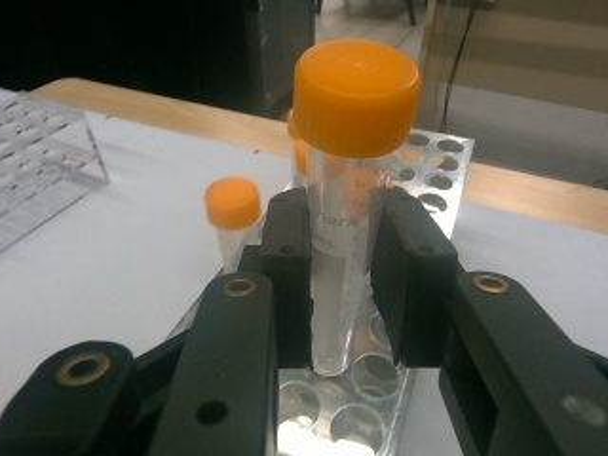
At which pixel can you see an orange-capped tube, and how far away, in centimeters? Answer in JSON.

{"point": [346, 204], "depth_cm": 8}

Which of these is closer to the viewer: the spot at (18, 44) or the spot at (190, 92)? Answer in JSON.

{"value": "spot at (18, 44)"}

